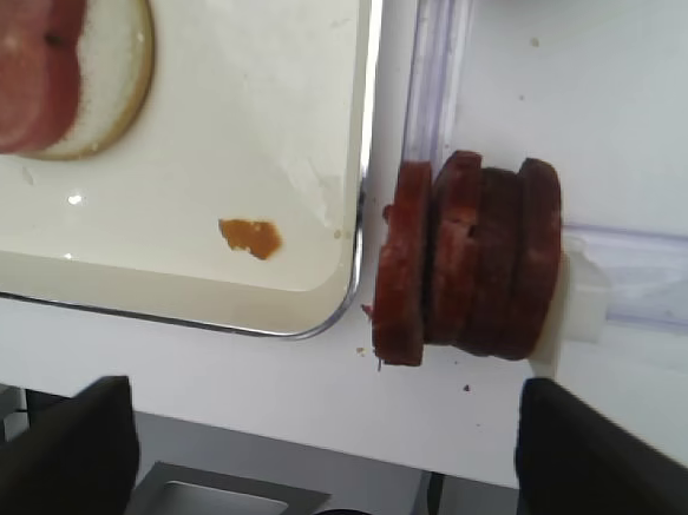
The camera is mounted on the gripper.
Question: Fingertips: closer than 0.69 inches to the meat patty located at column 397, row 311?
Answer: No

